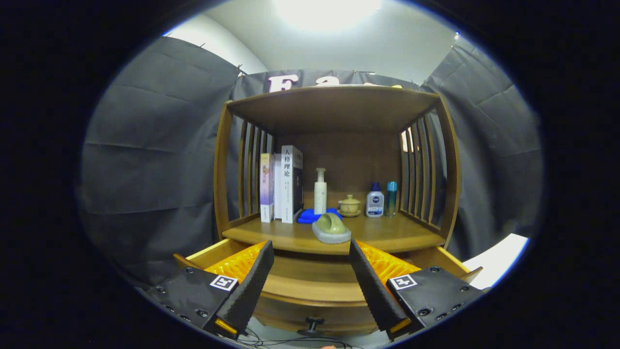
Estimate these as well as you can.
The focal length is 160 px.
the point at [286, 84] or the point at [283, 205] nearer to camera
the point at [283, 205]
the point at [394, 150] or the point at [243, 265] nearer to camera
the point at [243, 265]
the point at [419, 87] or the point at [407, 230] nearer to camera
the point at [407, 230]
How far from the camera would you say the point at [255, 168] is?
19.8 inches
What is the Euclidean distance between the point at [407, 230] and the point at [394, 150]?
15.3 inches
